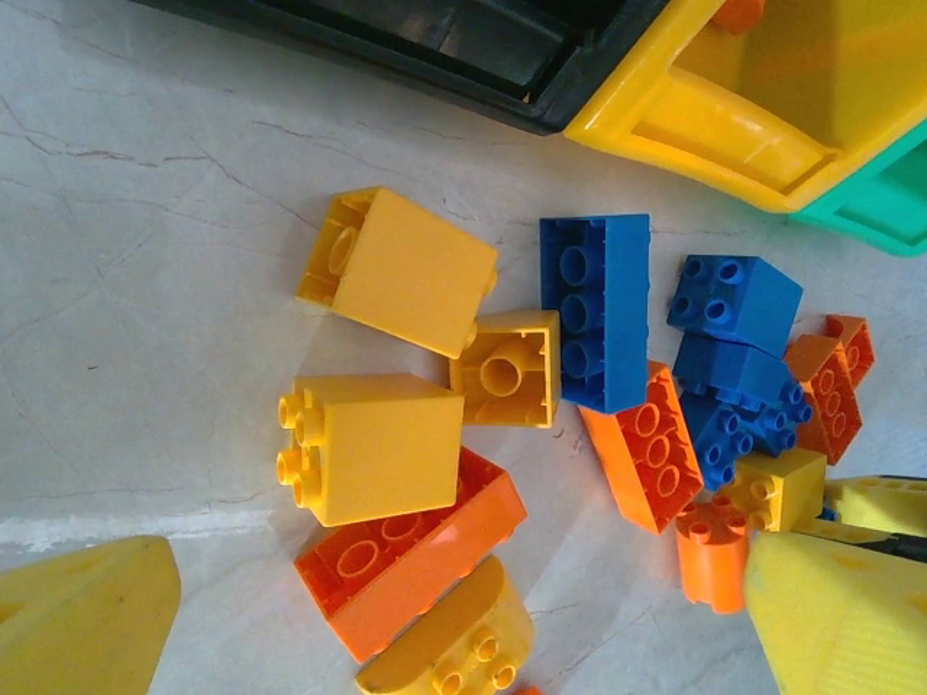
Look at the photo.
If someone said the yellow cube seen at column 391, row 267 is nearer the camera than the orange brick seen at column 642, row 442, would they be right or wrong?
Right.
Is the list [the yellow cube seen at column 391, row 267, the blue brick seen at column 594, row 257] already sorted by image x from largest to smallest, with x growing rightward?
No.
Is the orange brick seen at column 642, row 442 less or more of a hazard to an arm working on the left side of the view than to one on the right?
Less.
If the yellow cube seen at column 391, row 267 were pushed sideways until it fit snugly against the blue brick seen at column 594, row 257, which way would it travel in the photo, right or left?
Right.
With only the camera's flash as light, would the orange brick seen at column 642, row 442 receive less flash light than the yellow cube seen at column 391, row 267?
Yes.
